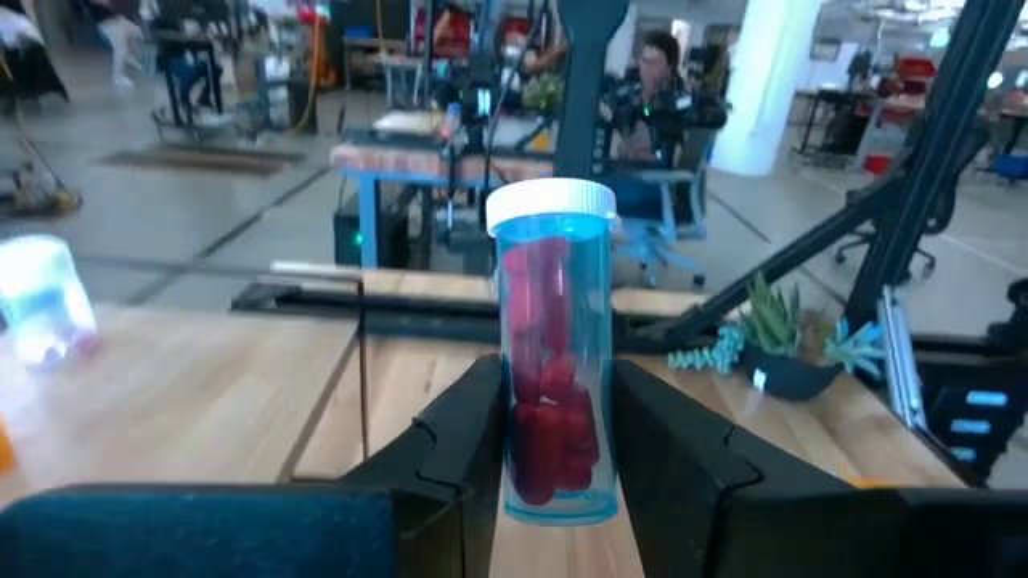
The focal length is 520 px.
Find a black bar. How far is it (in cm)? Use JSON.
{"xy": [954, 109], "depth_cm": 49.5}
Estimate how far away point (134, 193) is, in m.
3.497
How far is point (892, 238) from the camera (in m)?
0.557
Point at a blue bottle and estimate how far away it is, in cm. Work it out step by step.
Location: (551, 215)
Edges: (551, 178), (553, 524)
Size in the image = √((553 − 551)² + (524 − 178)²) = 346 px
True size ≈ 6.3 cm
Depth = focal length × true size / size in the image = 520 × 6.3 / 346 = 9.5 cm
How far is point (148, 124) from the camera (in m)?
5.237
